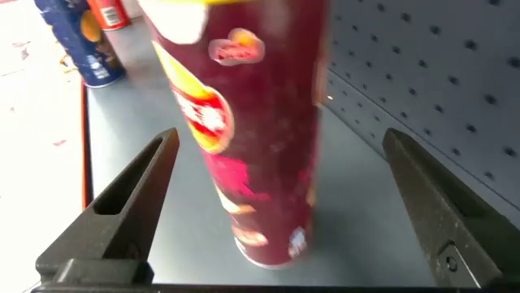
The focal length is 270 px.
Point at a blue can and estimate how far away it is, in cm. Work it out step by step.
Position in the image: (67, 15)
Edges: (64, 47), (98, 26)
Size in the image = √((98 − 64)² + (47 − 26)²) = 40 px
Real size ≈ 5.6 cm
Distance = focal length × real size / size in the image = 270 × 5.6 / 40 = 37.8 cm
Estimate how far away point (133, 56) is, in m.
0.506
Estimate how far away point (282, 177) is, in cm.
13.4
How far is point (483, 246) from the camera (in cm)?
6.8
